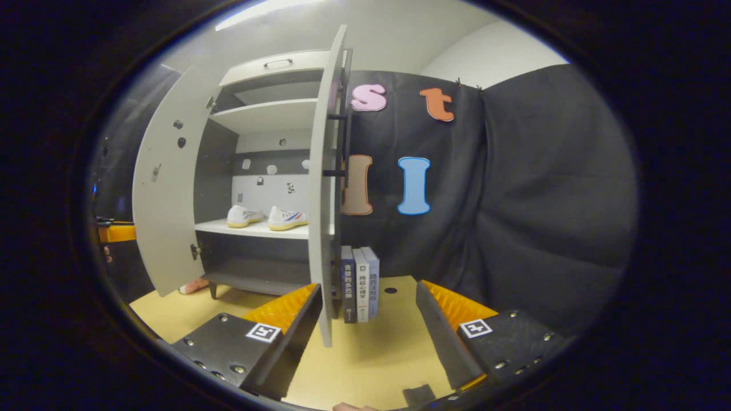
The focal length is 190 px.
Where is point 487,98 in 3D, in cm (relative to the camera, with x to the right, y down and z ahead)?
(78.2, -82.0, 77.9)

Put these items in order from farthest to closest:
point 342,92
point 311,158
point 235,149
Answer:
point 235,149 > point 342,92 > point 311,158

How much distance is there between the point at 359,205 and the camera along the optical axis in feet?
2.75

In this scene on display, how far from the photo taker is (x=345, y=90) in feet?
1.40

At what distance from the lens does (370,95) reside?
0.80 m

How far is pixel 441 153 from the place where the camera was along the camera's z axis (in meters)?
0.84

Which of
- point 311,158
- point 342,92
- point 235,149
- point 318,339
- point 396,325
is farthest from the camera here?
point 235,149

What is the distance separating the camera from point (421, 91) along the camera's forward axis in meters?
0.81

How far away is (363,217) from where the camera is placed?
0.85 m

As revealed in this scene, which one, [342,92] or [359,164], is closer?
[342,92]

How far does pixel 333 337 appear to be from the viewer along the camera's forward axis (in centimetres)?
40.8

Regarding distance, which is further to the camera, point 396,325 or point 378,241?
point 378,241

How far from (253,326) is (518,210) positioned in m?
0.94

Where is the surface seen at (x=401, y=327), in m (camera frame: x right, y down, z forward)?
(0.112, 0.430, 0.467)

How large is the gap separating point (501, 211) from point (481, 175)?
0.26 meters

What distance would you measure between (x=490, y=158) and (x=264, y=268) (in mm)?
1260

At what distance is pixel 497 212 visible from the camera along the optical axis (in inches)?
29.43

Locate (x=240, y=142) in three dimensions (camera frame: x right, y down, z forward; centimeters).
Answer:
(-60.3, -36.1, 66.4)

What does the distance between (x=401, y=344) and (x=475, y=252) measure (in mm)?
712

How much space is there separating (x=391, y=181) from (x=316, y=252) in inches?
26.75

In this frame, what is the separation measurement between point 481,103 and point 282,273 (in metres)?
1.51

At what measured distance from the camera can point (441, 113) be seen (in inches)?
32.24
